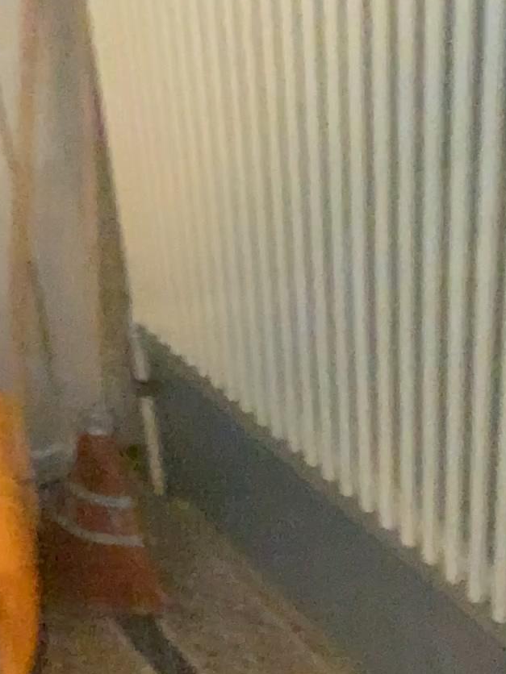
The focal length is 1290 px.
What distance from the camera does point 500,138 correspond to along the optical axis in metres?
0.91

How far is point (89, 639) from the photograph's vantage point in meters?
2.22

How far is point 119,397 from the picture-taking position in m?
2.52

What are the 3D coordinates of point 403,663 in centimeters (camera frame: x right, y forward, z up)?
(23, 192, -49)

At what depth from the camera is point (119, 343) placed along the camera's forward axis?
8.17 feet

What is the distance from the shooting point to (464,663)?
170 cm

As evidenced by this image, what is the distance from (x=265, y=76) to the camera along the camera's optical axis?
1536mm

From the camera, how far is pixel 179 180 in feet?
6.36

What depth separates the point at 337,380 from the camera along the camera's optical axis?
1.68 m

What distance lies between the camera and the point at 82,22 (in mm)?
2027
